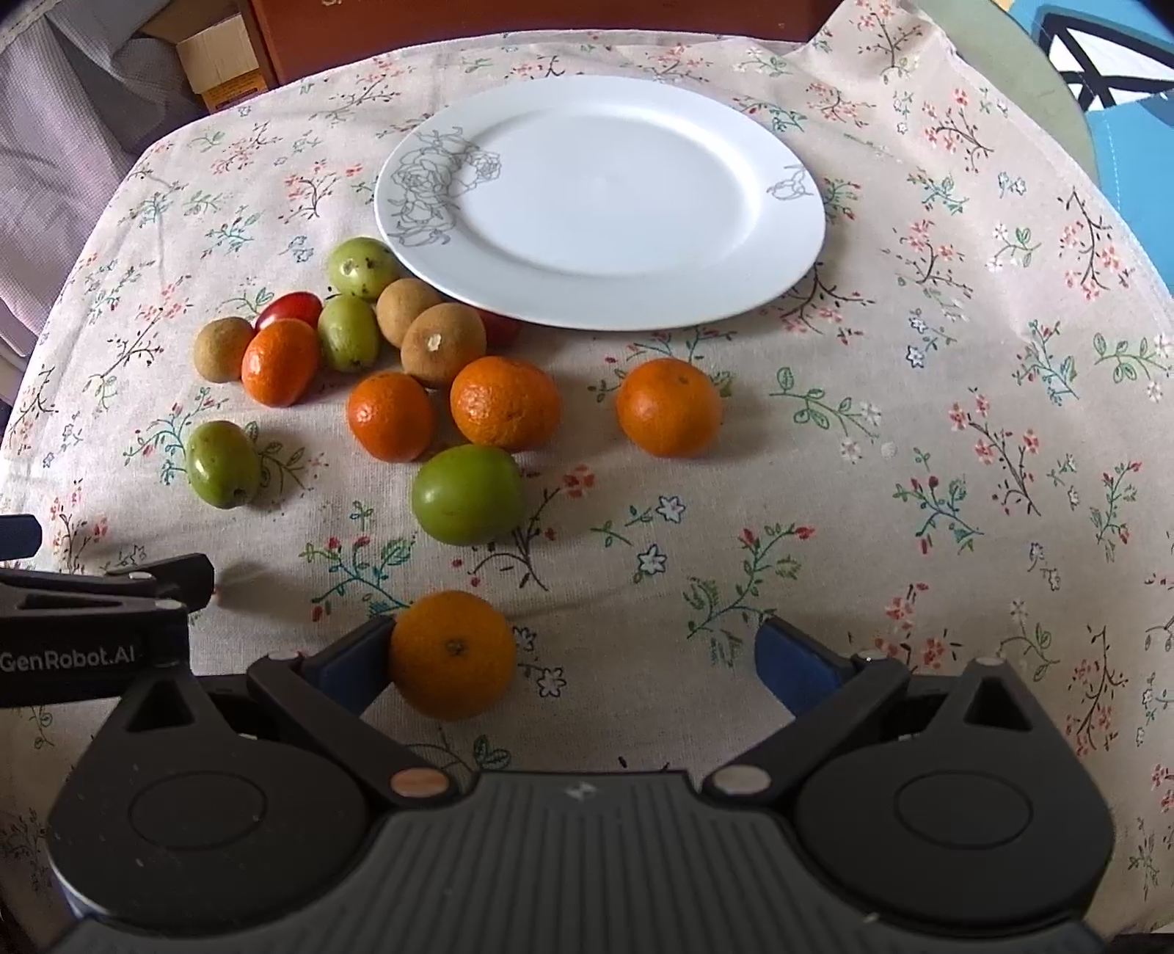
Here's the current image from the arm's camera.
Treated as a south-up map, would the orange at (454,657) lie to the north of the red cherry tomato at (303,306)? Yes.
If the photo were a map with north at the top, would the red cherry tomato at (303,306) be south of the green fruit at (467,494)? No.
